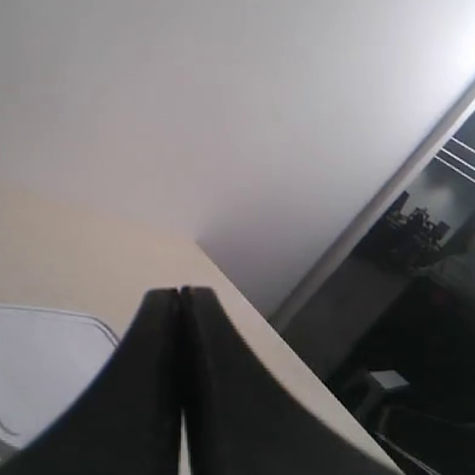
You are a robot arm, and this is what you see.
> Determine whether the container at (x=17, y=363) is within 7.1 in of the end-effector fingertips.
No
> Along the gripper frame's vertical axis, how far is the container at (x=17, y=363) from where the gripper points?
7.5 in down
